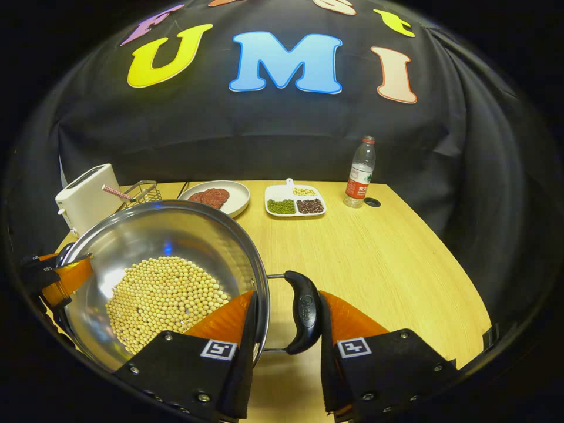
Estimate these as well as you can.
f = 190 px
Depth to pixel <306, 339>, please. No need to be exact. 0.09 m
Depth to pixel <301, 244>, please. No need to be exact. 0.39 m
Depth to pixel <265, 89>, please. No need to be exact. 0.46 m
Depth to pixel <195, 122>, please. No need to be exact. 0.50 m
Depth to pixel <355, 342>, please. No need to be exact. 0.06 m
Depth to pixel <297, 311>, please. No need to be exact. 0.11 m
